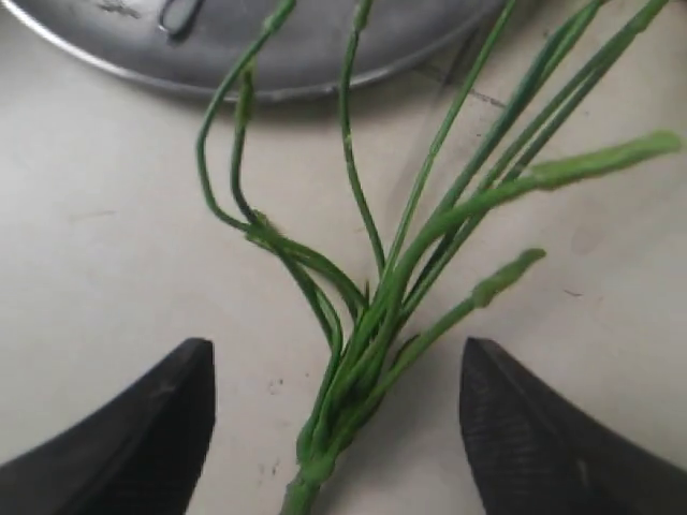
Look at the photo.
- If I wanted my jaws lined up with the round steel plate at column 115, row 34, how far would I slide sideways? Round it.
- The lateral move that lines the hand up with the round steel plate at column 115, row 34 is 9 centimetres to the left.
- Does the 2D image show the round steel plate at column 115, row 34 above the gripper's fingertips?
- Yes.
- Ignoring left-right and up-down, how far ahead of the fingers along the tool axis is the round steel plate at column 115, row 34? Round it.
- The approach-axis offset between the TCP and the round steel plate at column 115, row 34 is 13 centimetres.
